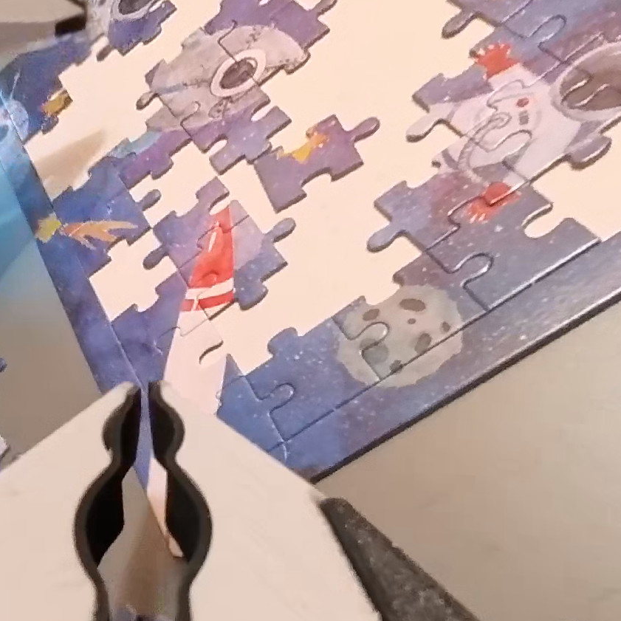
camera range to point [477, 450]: 161 millimeters
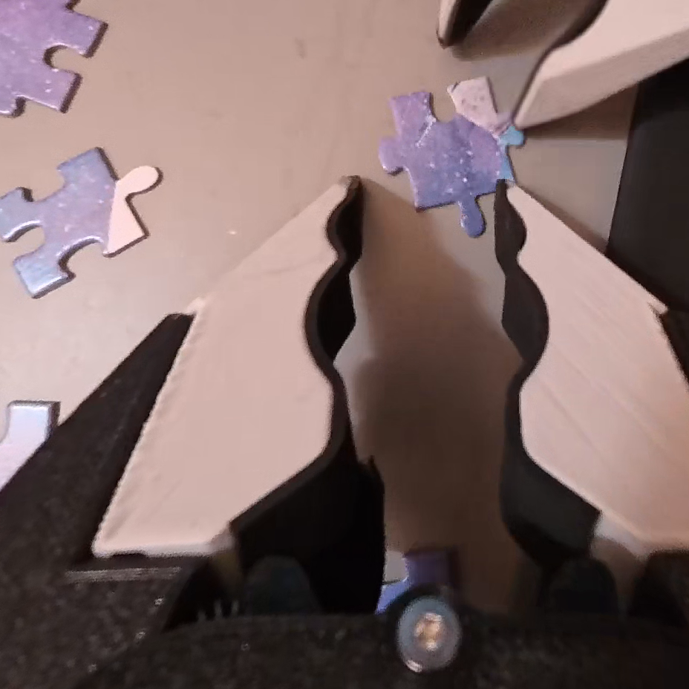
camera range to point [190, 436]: 80 millimeters
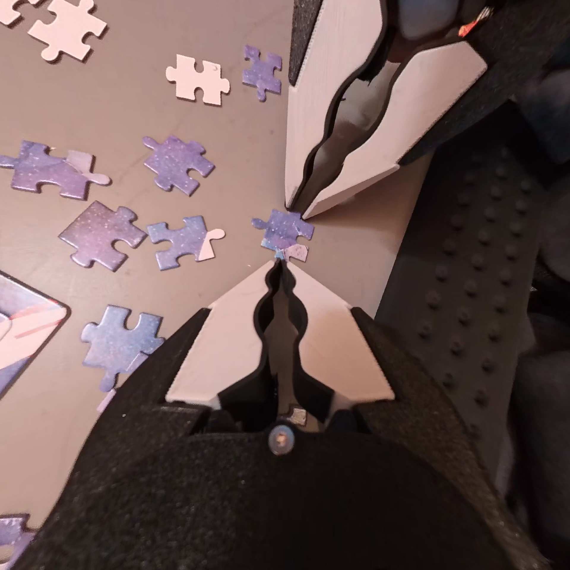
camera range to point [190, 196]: 146 millimeters
